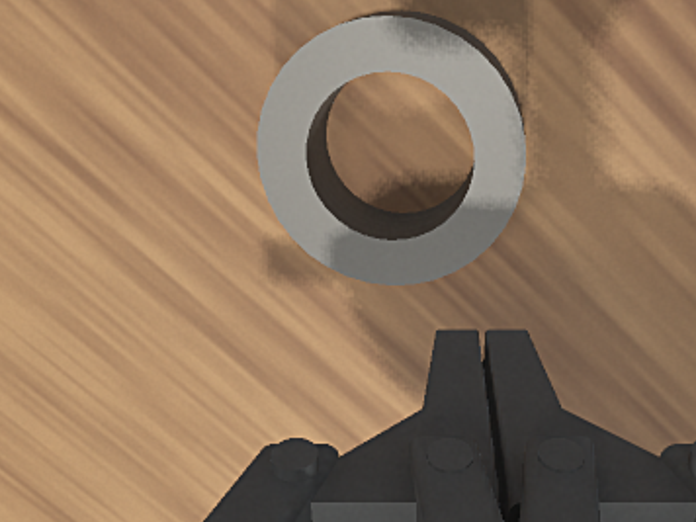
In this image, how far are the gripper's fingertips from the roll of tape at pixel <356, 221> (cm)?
about 6.5 cm
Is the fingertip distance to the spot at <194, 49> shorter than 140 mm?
yep
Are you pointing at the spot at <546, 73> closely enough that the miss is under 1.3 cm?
nope
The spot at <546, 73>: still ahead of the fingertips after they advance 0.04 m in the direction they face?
yep
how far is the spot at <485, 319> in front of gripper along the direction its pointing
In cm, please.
about 6.8 cm
